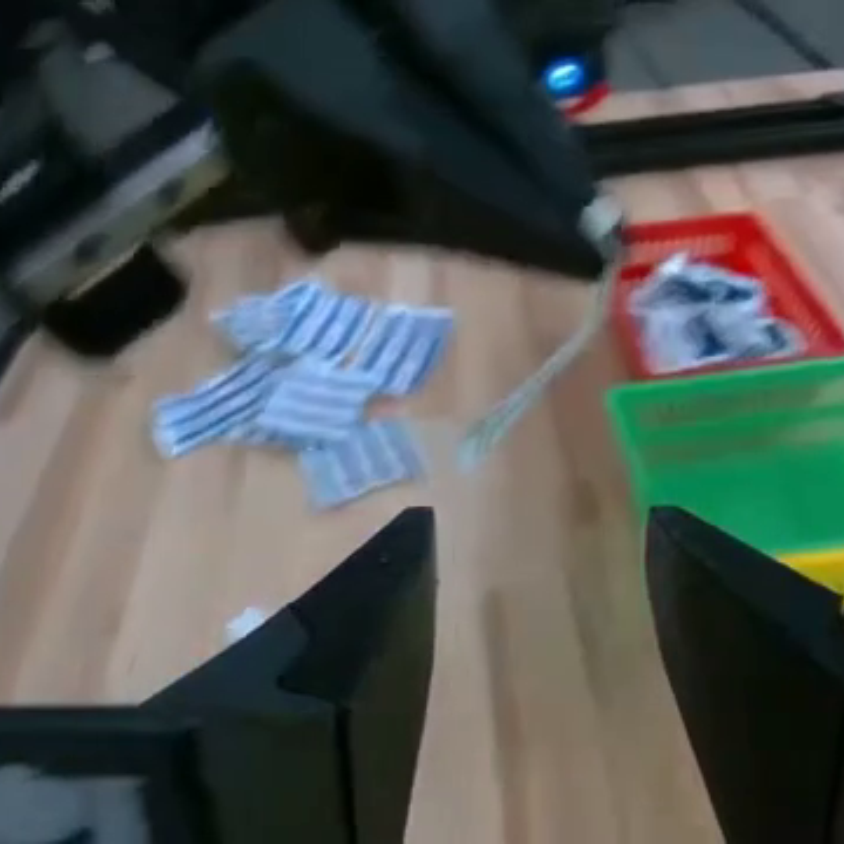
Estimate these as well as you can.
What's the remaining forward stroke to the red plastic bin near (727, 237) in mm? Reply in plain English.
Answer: The fingertips would draw level with the red plastic bin after a forward move of 420 millimetres.
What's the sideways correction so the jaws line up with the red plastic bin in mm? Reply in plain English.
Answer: Lining my fingers up with the red plastic bin takes a sideways move of 149 millimetres right.
